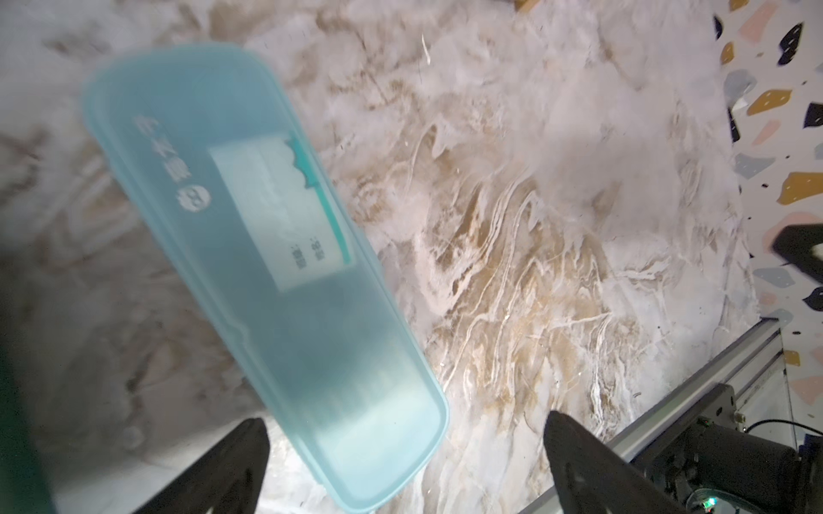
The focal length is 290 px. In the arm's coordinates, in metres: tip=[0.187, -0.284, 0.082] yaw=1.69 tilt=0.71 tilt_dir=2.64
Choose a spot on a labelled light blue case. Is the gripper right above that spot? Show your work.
Labelled light blue case: at (193, 124)
Spot straight below the gripper: (358, 385)
Gap right in the image ~ -0.072 m
Gap up in the image ~ 0.106 m
Image right, in the arm's axes = (cos(yaw), sin(yaw)) = (cos(1.69), sin(1.69)) = (-0.119, 0.993)
Image up, in the arm's axes = (-sin(yaw), cos(yaw)) = (-0.993, -0.119)
Move = gap right * image right + gap up * image up = -0.072 * (-0.119, 0.993) + 0.106 * (-0.993, -0.119) = (-0.097, -0.084) m
New position = tip + move = (0.187, -0.284) + (-0.097, -0.084) = (0.090, -0.368) m
Length of the move = sqrt((-0.097)**2 + (-0.084)**2) = 0.128 m
Lined up (within 0.02 m)? 0.128 >= 0.02, so no
